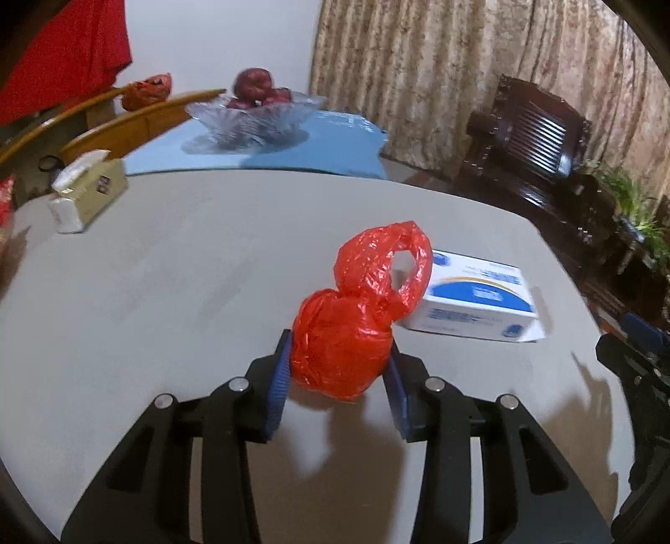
Distance of the spot at pixel (233, 160) from the lens?
A. 35.2 centimeters B. 16.0 centimeters
A. 35.2 centimeters
Distance of the grey table at pixel (168, 293) from the lens?
A. 11.4 centimeters B. 16.7 centimeters C. 7.8 centimeters
B. 16.7 centimeters
Distance of the knotted bag at pixel (356, 318) from the lens?
A. 9.8 centimeters B. 4.8 centimeters
A. 9.8 centimeters
Distance of the spot at pixel (281, 297) from the lens?
A. 17.9 centimeters B. 37.4 centimeters
A. 17.9 centimeters
Distance of the spot at pixel (266, 298) from the lens?
A. 17.7 centimeters B. 32.5 centimeters
A. 17.7 centimeters
Distance of the spot at pixel (469, 299) from the lens?
A. 7.7 centimeters B. 1.9 centimeters C. 3.8 centimeters D. 15.4 centimeters
D. 15.4 centimeters
